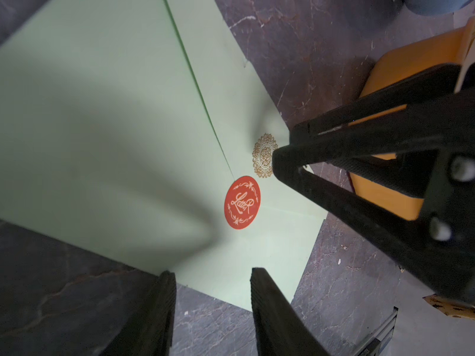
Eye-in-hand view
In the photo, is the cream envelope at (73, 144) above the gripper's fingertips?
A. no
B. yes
B. yes
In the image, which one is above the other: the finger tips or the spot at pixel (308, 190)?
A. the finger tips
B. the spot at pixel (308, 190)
B. the spot at pixel (308, 190)
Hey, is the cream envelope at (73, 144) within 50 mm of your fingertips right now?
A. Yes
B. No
B. No
